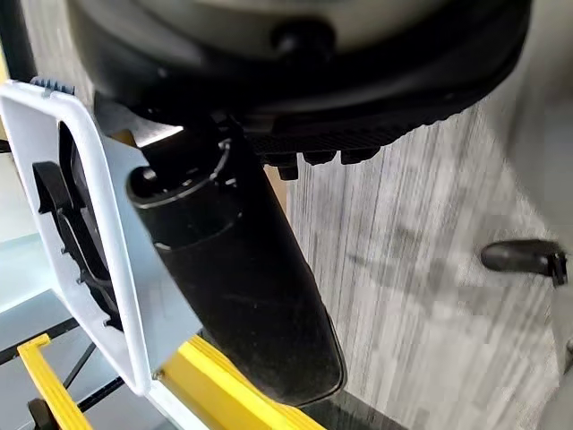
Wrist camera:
(1) I'd like the distance from the camera to the spot at pixel (387, 206). [cm] Roughly is fine. Write numbers in words.
Solution: sixty-three centimetres
(2) Where along the depth axis is the spot at pixel (230, 373), counting from the camera? [cm] Roughly is fine. Write numbers in words.
Solution: ninety-two centimetres
(3) Does the spot at pixel (292, 359) appear deeper in the image than the spot at pixel (206, 245)?
Solution: yes
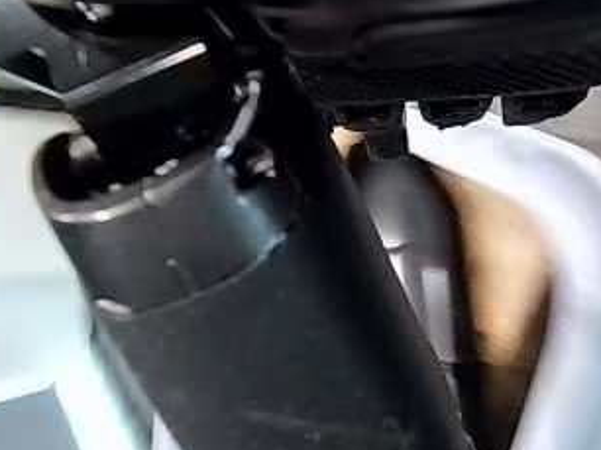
(4) I'd like the distance from the camera to the spot at pixel (173, 207). [cm] Roughly is fine. Write numbers in words.
Solution: seven centimetres
(5) Where along the depth axis is the spot at pixel (134, 75), counting from the camera? [cm] Roughly is fine. Write numbers in words.
Solution: six centimetres
